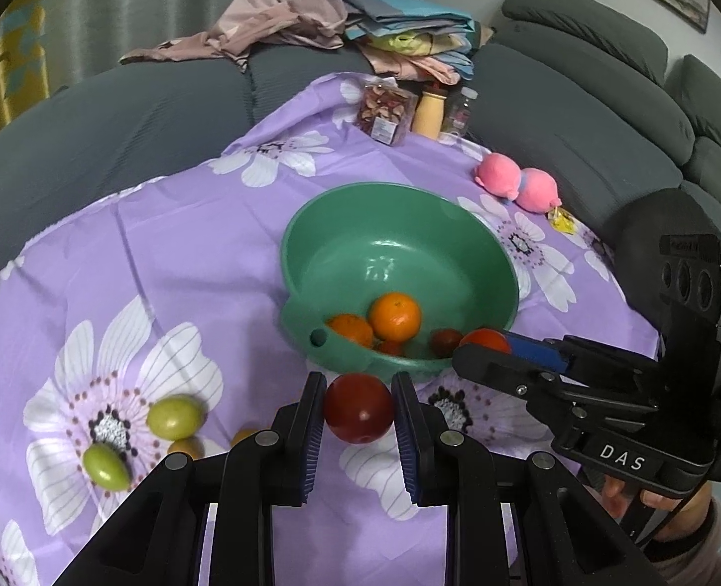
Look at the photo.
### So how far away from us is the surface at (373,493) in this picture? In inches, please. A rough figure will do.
roughly 7 in

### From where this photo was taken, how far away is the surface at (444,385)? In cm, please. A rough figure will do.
roughly 26 cm

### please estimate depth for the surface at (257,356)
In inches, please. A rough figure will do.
roughly 9 in

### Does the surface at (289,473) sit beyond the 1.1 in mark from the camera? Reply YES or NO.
YES

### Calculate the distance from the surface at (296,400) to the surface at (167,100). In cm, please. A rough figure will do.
roughly 52 cm

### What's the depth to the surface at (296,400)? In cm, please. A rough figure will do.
roughly 22 cm

